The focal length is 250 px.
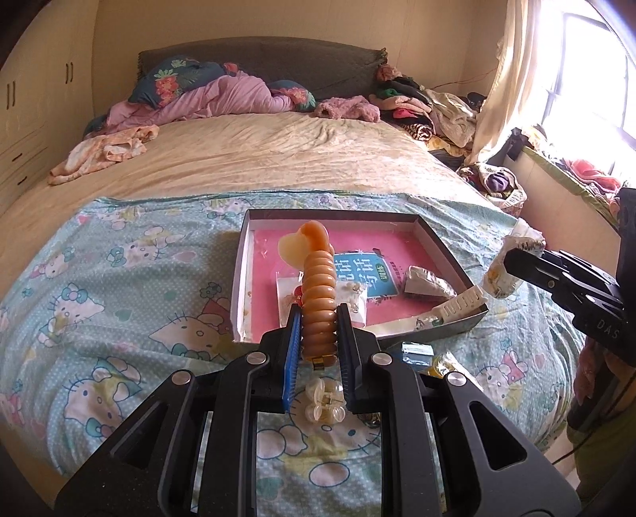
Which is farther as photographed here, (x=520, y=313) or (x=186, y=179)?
(x=186, y=179)

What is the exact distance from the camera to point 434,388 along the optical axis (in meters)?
0.067

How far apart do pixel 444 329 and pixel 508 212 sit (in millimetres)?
1520

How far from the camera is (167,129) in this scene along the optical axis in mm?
951

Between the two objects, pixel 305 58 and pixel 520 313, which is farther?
pixel 305 58

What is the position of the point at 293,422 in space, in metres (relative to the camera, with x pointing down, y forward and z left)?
(0.151, 0.182, 0.022)

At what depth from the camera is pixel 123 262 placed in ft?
0.925

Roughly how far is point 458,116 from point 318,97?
1101mm

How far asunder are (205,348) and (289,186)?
38.5 cm

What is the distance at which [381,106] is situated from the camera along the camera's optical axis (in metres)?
1.559

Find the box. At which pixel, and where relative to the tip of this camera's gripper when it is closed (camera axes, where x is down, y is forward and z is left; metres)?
(412,248), offset (-0.044, 0.264, -0.161)

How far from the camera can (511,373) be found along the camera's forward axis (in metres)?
0.222

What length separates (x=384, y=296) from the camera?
1.003 feet

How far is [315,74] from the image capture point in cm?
157.4

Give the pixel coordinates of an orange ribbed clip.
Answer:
(318, 294)

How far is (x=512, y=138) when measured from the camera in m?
1.347

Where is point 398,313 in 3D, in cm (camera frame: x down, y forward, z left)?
(7.4, 28.5, -9.9)

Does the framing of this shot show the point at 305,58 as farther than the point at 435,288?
Yes

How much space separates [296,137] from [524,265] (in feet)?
2.943
